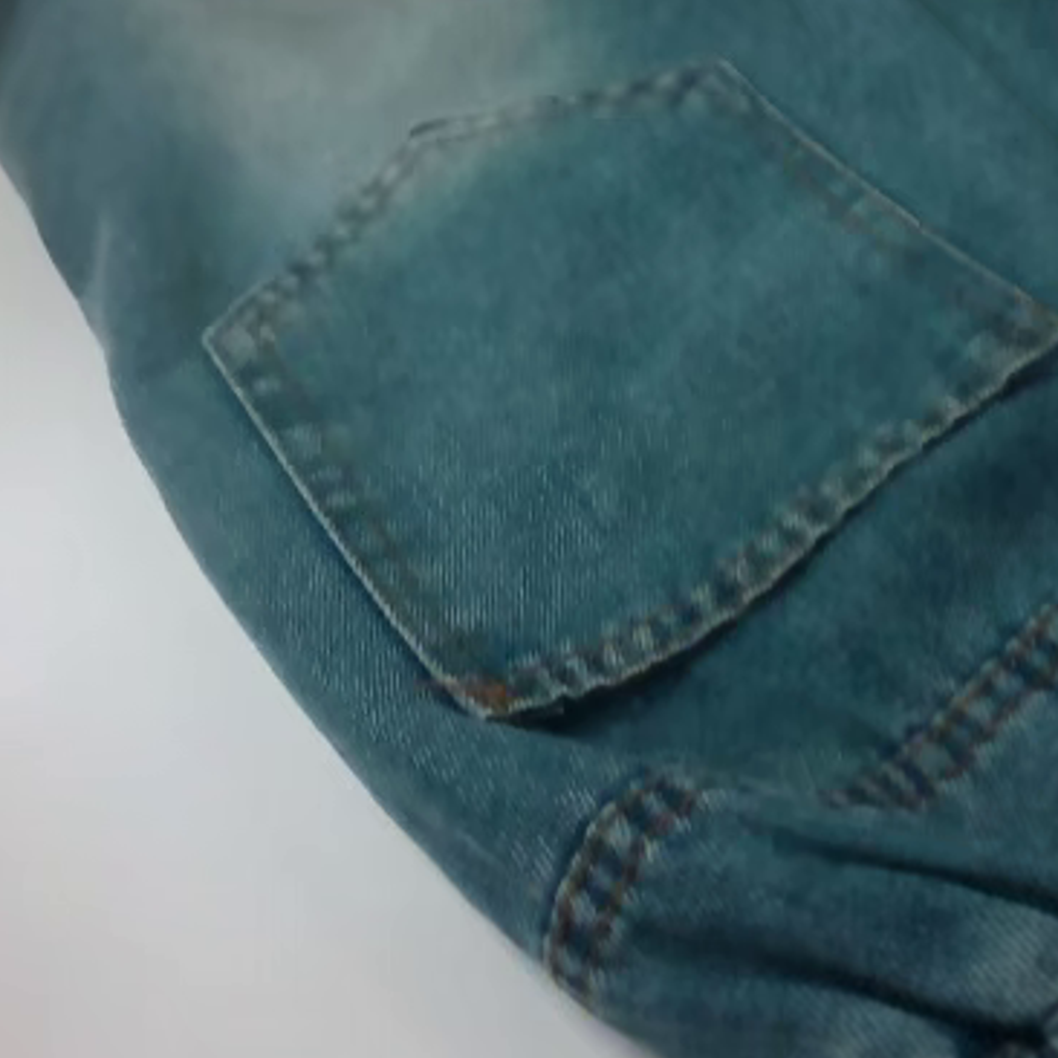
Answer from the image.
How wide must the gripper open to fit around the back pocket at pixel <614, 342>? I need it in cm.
11.9 centimetres
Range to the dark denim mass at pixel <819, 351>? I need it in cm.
30.5 centimetres
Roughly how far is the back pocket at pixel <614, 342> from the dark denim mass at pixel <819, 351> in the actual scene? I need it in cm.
3.9 centimetres
